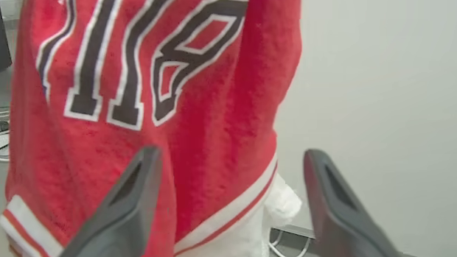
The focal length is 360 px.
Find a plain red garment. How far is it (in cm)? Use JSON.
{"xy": [158, 57], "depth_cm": 12.9}
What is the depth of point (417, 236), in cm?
66.9
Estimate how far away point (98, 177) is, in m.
0.130
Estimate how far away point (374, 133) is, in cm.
61.9
